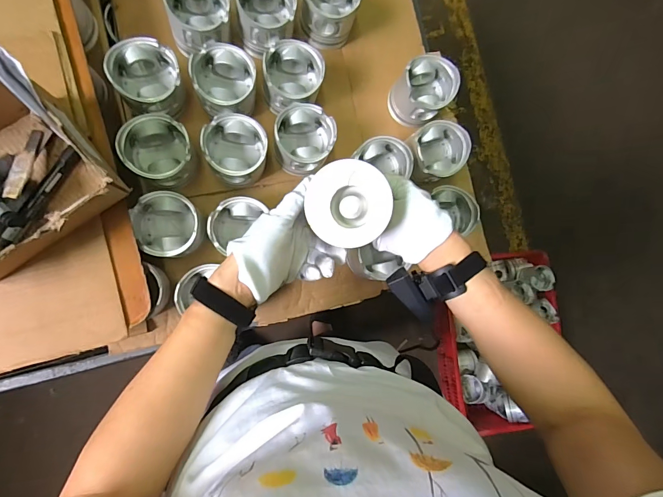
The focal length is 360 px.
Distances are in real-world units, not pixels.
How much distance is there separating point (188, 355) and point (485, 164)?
4.792 ft

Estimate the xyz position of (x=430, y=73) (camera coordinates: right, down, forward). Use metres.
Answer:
(0.171, -0.304, 0.622)

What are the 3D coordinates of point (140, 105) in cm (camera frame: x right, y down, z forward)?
(-27.5, -20.6, 51.8)

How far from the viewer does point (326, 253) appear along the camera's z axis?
0.42 m

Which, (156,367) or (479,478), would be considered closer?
(479,478)

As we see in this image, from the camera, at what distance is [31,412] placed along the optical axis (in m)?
1.14

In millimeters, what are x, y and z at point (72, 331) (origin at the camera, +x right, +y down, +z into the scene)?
(-326, 105, 453)

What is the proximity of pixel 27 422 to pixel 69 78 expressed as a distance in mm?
1206

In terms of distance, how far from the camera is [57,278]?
0.46 meters

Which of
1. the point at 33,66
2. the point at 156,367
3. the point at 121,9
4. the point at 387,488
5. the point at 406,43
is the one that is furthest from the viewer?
the point at 406,43

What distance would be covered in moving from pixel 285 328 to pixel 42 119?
965 millimetres

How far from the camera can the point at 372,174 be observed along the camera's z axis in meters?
0.38

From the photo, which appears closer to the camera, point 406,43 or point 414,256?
point 414,256

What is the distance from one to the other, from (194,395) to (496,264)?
1277 mm

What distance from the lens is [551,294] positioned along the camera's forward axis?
4.219 feet

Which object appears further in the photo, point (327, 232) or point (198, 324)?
point (327, 232)

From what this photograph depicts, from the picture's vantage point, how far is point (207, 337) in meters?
0.34

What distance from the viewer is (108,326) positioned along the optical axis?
1.510 feet

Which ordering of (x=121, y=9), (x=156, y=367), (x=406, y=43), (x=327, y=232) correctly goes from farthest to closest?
(x=406, y=43)
(x=121, y=9)
(x=327, y=232)
(x=156, y=367)

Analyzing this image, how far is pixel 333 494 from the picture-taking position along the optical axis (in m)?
0.20

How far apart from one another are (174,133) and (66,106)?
13.4cm

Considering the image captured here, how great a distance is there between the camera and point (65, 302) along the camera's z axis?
0.46 meters

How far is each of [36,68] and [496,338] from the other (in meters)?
0.62
